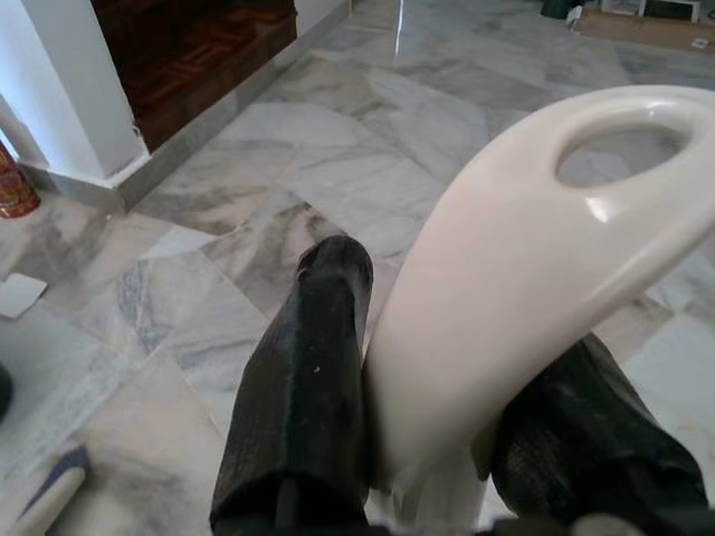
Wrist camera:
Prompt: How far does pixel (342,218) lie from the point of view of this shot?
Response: 121.1 cm

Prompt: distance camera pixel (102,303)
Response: 101.2 cm

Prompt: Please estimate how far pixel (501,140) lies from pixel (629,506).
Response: 6.7 cm

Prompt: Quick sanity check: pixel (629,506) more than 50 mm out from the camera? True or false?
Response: True

